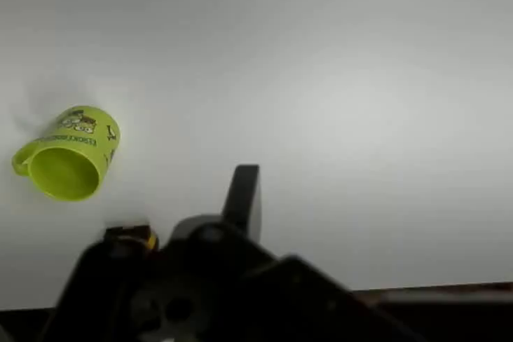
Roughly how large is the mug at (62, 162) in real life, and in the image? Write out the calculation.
True size ≈ 12.5 cm
Opposite edges: (41, 191), (101, 109)
Size in pixels = √((101 − 41)² + (191 − 109)²) = 102 px
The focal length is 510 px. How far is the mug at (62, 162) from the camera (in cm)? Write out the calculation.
Depth = focal length × true size ÷ size in pixels = 510 × 12.5 ÷ 102 = 62.5 cm
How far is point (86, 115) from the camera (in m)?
0.668
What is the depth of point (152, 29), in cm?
62.9
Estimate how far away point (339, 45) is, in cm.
65.3
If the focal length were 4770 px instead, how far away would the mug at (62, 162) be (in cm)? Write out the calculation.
Depth = focal length × true size ÷ size in pixels = 4770 × 12.5 ÷ 102 = 584.6 cm
